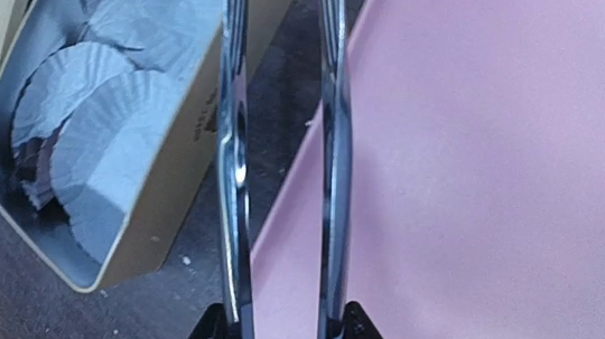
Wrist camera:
Prompt: Would the gripper have to move left or right to meet the pink tray at <491, 52>?
Response: Right

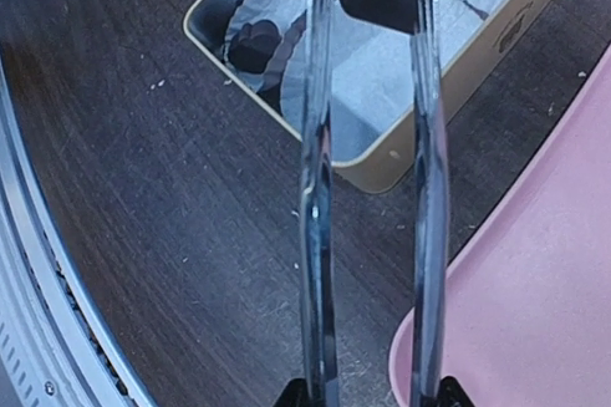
Prompt: Would the gripper have to move left or right to meet the pink tray at <602, 347>?
Response: Right

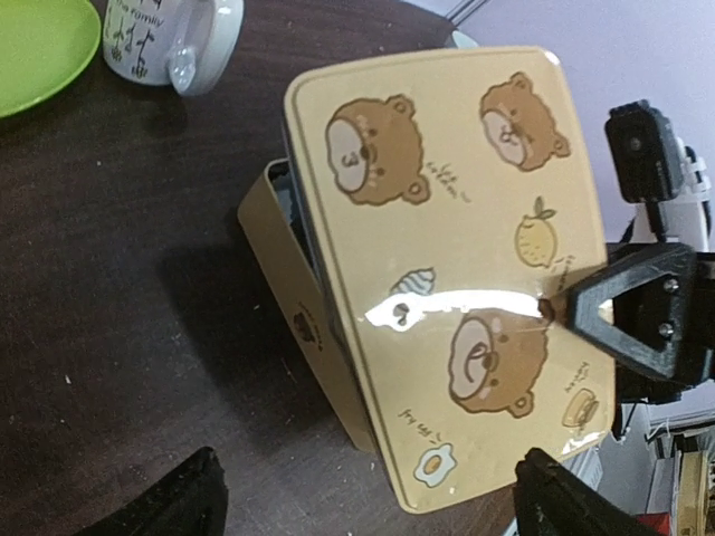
Prompt: Would the gripper have to move left or right to meet the lid at <450, 203>?
Response: Right

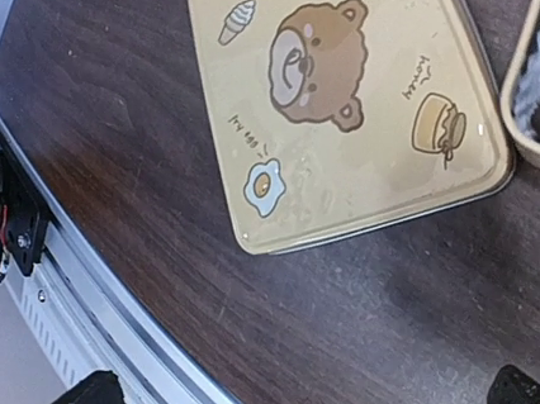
Prompt: Would the gripper have to move left or right to meet the lid at <346, 75>?
Response: Right

